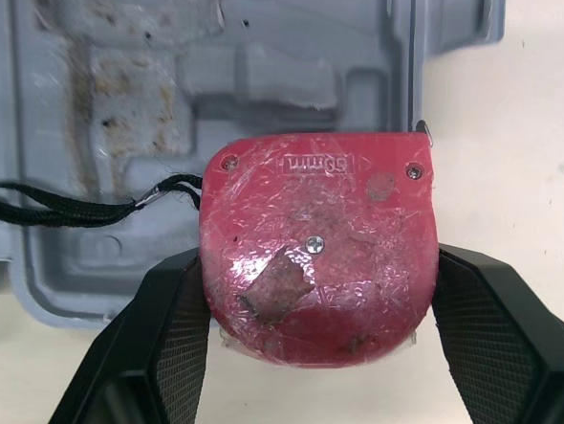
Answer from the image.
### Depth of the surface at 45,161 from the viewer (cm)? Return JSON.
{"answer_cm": 10.9}

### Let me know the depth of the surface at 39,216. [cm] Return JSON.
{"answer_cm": 10.9}

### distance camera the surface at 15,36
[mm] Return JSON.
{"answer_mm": 105}

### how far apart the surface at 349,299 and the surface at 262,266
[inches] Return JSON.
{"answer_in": 0.8}

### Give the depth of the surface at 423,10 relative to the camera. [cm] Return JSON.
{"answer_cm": 12.0}

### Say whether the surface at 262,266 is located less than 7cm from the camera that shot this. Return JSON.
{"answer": false}

